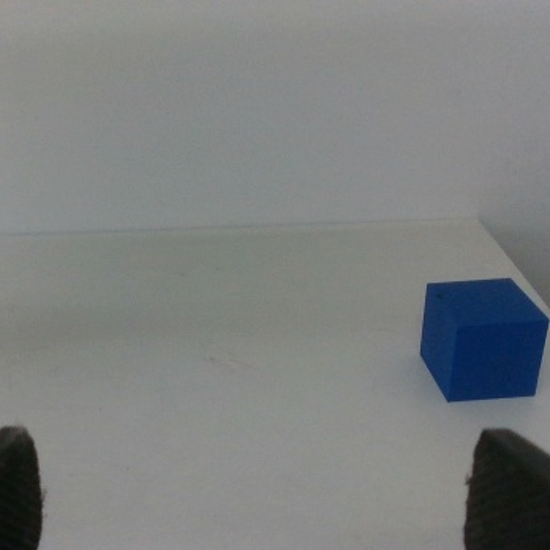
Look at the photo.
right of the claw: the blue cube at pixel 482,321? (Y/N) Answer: Y.
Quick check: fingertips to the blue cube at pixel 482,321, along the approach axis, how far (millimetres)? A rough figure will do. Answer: Approx. 251 mm.
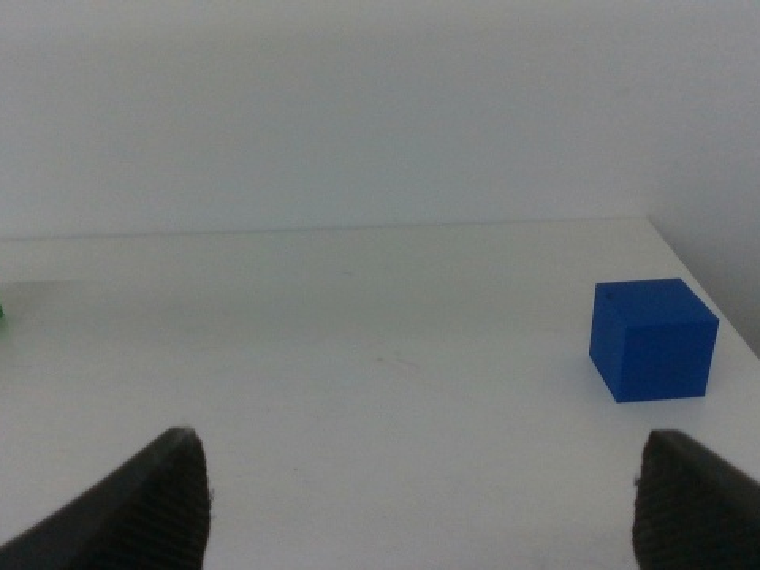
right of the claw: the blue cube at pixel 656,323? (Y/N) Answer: Y.
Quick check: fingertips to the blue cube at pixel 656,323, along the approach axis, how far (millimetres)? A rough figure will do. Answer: Approx. 248 mm.
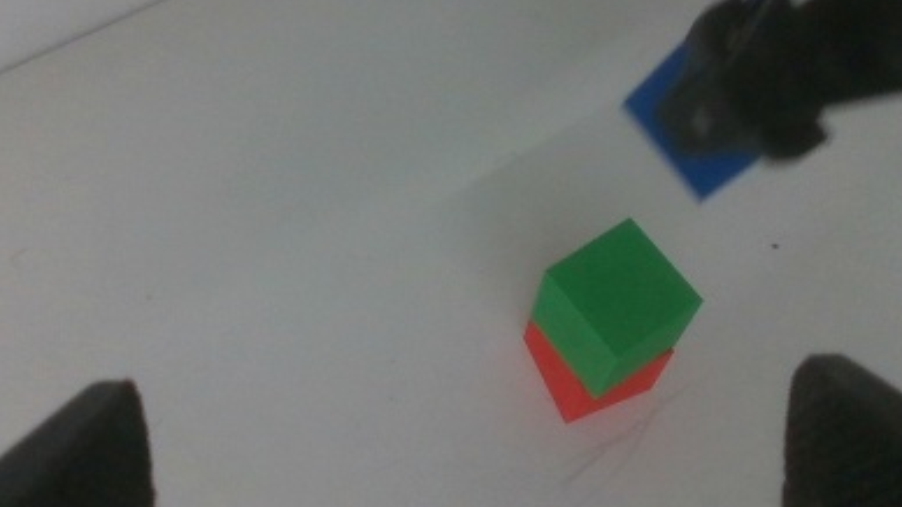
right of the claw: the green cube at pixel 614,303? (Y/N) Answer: Y.
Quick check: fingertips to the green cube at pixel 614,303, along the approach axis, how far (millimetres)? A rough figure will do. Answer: Approx. 302 mm.
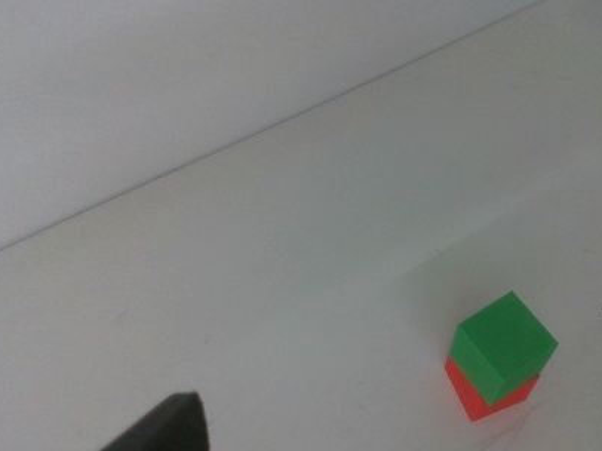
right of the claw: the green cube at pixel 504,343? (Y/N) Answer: Y.
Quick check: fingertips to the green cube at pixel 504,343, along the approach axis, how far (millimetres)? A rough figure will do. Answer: Approx. 308 mm.
